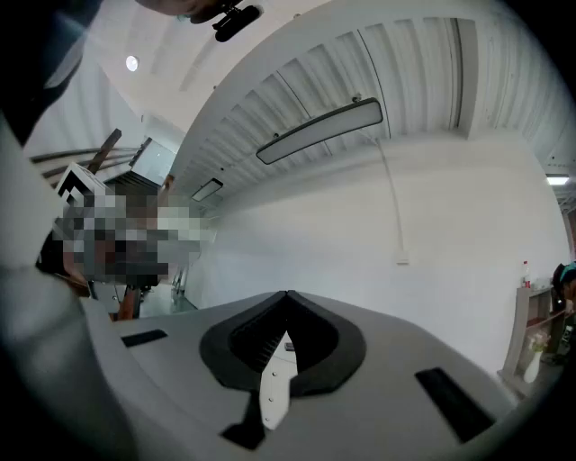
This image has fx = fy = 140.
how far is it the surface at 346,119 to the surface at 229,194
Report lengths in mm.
about 2796 millimetres
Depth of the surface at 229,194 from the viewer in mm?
about 2955 millimetres
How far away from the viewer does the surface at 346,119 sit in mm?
about 819 millimetres
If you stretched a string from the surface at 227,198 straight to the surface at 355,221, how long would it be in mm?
about 2918 millimetres
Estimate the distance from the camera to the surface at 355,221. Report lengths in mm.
about 1126 millimetres
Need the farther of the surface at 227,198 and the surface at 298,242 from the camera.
the surface at 227,198
